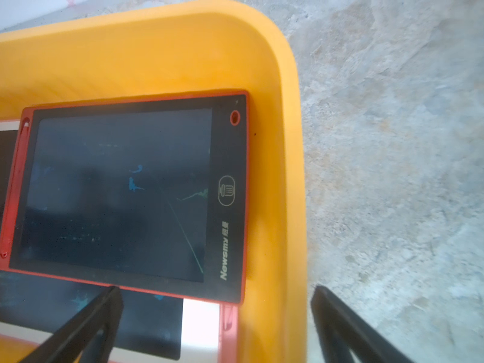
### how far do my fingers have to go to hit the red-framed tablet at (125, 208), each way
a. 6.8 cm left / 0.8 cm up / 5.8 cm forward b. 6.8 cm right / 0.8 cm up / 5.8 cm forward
a

